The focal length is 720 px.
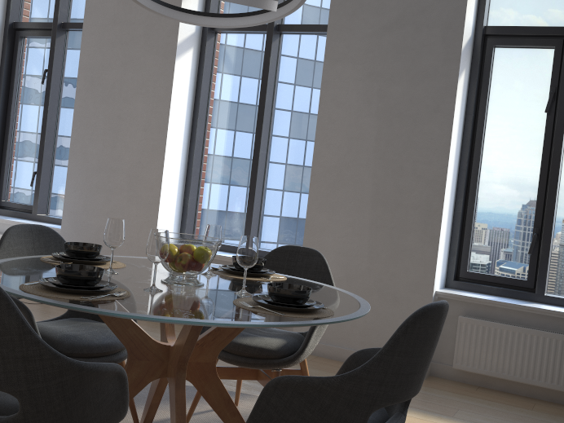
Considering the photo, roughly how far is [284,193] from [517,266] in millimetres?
1908

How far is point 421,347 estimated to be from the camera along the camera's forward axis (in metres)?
2.23

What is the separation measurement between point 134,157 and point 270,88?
1266 mm

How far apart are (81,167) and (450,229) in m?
3.16

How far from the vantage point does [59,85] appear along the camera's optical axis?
22.8ft

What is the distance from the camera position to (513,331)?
4.72 m

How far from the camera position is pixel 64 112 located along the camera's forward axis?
6.93 m

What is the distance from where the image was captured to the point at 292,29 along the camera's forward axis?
230 inches

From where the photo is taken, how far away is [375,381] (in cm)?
215

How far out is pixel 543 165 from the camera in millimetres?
5011

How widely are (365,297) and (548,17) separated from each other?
7.73 ft

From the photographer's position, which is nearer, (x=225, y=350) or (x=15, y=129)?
(x=225, y=350)

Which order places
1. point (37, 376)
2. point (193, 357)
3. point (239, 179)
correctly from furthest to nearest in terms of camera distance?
point (239, 179)
point (193, 357)
point (37, 376)

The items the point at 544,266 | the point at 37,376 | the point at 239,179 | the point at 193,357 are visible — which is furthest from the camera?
the point at 239,179

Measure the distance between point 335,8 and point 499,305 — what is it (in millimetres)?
2395

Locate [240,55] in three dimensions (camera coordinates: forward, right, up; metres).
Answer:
(6.11, -0.35, 1.33)

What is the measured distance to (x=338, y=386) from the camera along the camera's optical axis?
212 cm

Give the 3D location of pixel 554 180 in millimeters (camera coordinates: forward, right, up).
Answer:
(4906, 1857, 211)

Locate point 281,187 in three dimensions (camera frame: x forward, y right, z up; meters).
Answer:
(5.93, 0.00, 0.20)

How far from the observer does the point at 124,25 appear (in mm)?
6064

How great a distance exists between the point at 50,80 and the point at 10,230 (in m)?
4.00

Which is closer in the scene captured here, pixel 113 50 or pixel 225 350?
pixel 225 350

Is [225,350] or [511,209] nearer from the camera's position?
[225,350]
